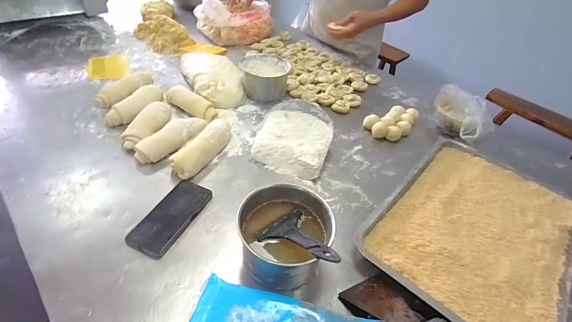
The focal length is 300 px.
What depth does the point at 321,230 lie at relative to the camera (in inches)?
20.38

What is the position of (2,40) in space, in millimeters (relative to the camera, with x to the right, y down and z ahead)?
(-1018, -432, 1067)

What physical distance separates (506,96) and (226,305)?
1868 millimetres

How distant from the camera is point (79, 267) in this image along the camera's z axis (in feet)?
1.616

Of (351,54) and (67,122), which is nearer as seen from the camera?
(67,122)

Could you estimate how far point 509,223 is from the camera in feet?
2.099

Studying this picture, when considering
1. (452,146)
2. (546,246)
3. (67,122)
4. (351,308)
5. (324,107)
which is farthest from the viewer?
(324,107)

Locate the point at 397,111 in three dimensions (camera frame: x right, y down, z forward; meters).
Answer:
(0.343, -0.152, 0.912)

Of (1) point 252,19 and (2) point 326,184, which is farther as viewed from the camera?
(1) point 252,19

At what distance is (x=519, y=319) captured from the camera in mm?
469

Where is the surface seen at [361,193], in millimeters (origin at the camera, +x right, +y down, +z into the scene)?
(173, 75, 684)

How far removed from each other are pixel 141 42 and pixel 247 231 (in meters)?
0.992

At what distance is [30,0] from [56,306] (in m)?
1.265

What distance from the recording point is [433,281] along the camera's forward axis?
0.507m

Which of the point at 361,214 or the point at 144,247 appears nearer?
the point at 144,247

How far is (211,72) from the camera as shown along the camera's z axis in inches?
36.99

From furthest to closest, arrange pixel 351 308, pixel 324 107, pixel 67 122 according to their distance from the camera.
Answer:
1. pixel 324 107
2. pixel 67 122
3. pixel 351 308

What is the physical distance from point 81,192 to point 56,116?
305 millimetres

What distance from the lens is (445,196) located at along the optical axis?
0.668m

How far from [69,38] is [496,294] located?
1.473 metres

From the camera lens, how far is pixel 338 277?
525 mm

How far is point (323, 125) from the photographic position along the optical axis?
0.766 meters

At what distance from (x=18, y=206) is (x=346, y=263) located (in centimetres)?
62.0
